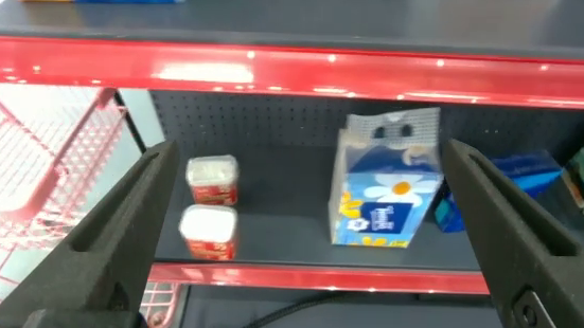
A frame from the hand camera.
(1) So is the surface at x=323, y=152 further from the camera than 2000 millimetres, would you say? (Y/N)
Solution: N
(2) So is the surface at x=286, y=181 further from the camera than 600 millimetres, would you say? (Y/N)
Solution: Y
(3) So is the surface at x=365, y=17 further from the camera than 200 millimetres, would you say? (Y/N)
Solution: Y
